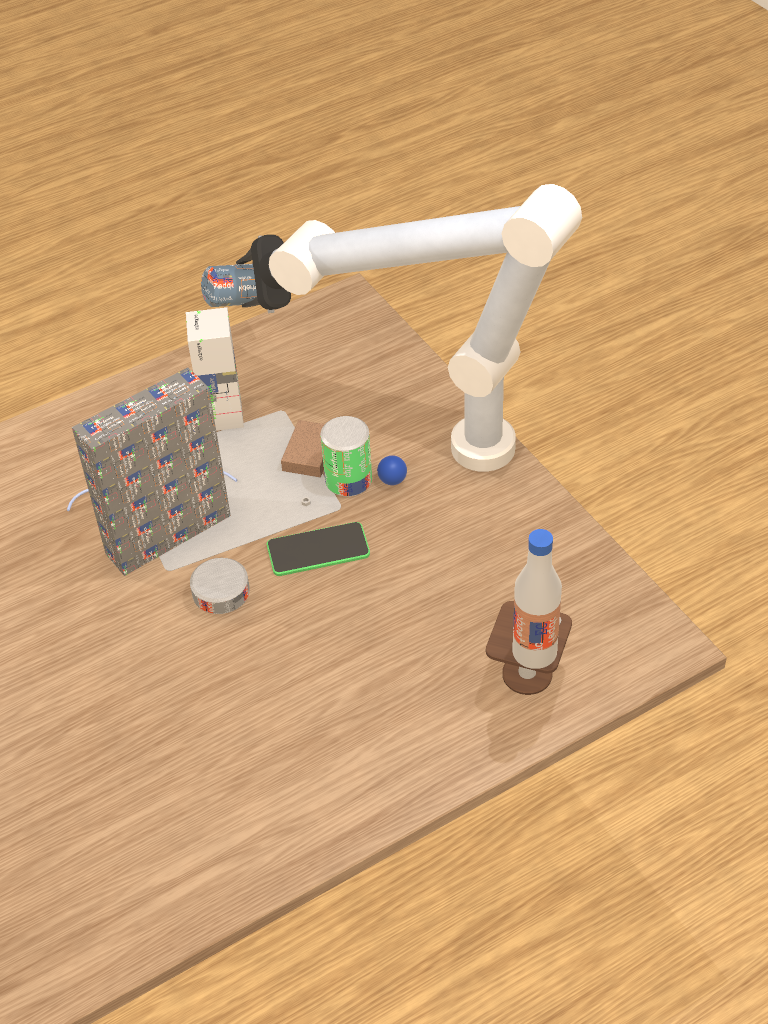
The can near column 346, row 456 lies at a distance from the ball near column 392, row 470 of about 9cm.
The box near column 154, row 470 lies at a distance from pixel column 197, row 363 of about 26cm.
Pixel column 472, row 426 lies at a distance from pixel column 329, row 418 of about 26cm.
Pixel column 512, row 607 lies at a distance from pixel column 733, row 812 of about 95cm.
